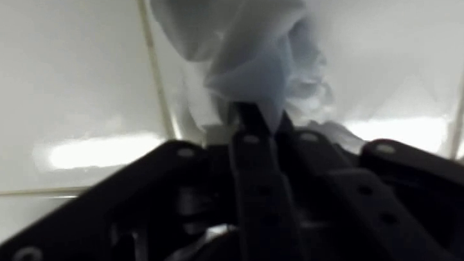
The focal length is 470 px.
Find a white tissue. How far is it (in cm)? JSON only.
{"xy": [225, 0], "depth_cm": 14.8}
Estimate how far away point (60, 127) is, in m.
0.194
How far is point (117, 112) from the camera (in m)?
0.187
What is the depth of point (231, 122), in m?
0.154
